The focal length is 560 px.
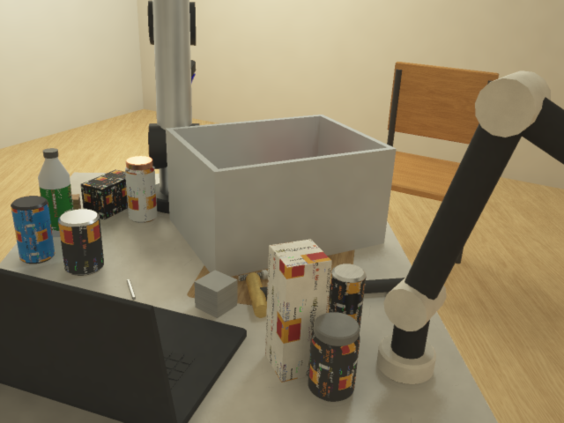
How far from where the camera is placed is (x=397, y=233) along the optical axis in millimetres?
2812

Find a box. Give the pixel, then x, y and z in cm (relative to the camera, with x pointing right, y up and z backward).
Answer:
(294,304), at (1.8, -12.8, -77.3)

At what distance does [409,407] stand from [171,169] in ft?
2.370

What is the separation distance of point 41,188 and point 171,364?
21.92 inches

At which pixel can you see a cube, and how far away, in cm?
(216, 293), 94.5 cm

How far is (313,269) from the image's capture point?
2.497 feet

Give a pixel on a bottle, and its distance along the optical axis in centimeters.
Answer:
[55, 188], 117.2 centimeters

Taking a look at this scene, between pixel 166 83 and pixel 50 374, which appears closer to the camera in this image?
pixel 50 374

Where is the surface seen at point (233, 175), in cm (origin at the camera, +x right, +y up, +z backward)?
(-8.8, 6.4, -101.1)

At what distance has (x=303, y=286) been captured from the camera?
30.19 inches

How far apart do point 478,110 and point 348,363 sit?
36.9cm

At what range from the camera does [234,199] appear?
1.031 meters

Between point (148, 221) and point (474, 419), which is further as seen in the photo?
point (148, 221)

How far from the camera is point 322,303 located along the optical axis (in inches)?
31.14

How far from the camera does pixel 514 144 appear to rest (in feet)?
2.156

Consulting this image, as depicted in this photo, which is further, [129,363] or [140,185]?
[140,185]

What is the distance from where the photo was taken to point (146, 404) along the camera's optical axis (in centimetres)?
69.5

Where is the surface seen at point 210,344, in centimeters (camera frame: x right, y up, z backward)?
(-11.2, -20.8, -87.9)

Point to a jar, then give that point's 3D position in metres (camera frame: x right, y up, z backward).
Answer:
[333,356], at (0.069, -0.194, -0.752)

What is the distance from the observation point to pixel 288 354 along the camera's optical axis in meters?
0.805

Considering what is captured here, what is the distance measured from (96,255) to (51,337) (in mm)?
402
